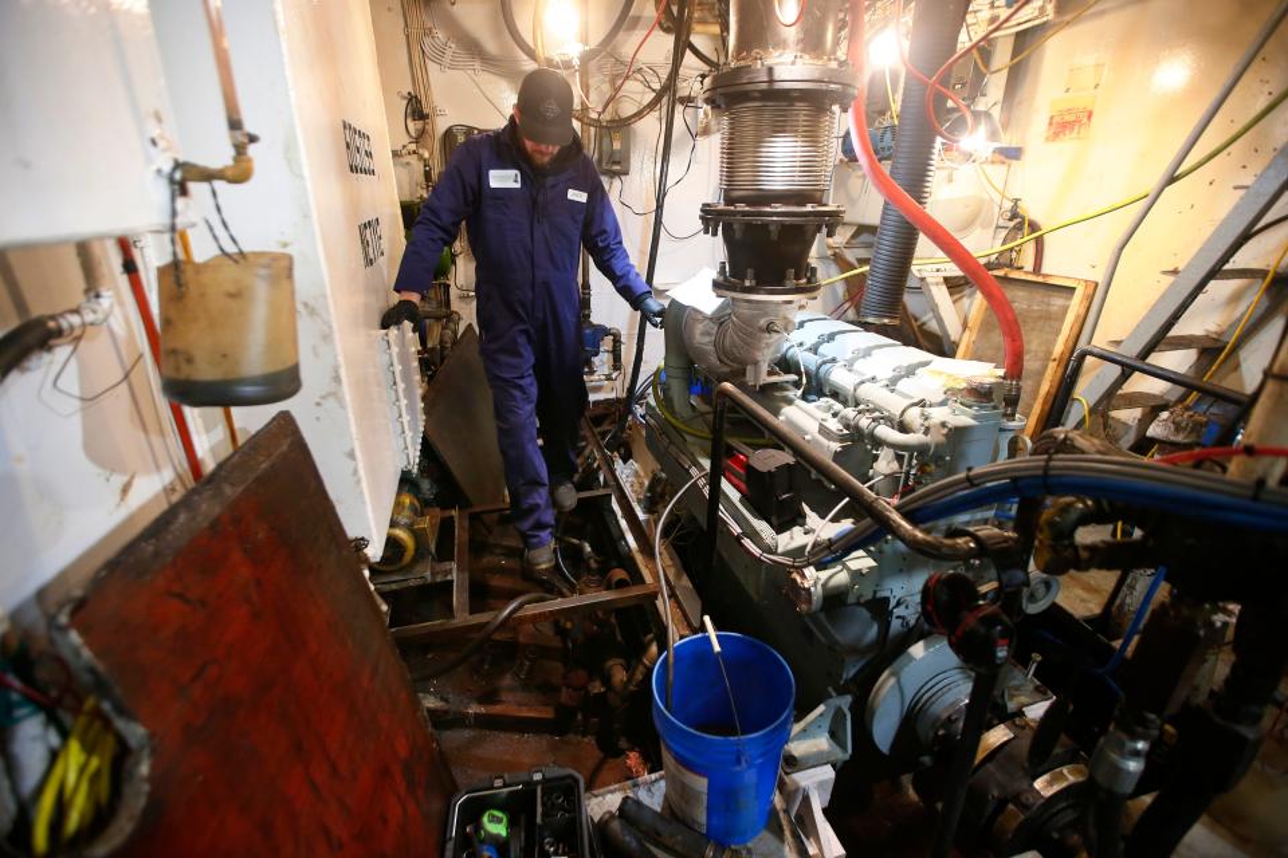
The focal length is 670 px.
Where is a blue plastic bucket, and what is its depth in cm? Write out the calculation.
Location: (710, 742)
Endpoints: (723, 843), (726, 632)
Size in the image = √((726 - 723)² + (843 - 632)²) = 211 px
True size ≈ 46.8 cm
Depth = focal length · true size / size in the image = 670 · 46.8 / 211 = 148.6 cm
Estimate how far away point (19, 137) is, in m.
0.686
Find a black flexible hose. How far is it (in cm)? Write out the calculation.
Location: (482, 636)
Endpoints: (417, 679), (546, 593)
Size in the image = √((546 - 417)² + (679 - 593)²) = 155 px
True size ≈ 43.4 cm
Depth = focal length · true size / size in the image = 670 · 43.4 / 155 = 187.6 cm
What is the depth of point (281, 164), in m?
1.196
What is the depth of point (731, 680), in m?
1.753
